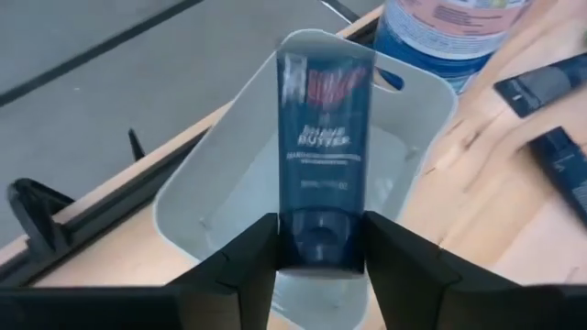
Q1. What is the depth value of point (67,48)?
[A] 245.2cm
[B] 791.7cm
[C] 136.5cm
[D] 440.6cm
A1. [C] 136.5cm

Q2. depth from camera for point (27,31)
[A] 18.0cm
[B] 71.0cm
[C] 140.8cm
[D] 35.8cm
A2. [C] 140.8cm

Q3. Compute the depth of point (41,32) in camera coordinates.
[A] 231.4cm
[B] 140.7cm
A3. [B] 140.7cm

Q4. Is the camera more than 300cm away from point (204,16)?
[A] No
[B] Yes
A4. [A] No

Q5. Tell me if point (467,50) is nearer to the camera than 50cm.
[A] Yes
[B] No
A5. [A] Yes

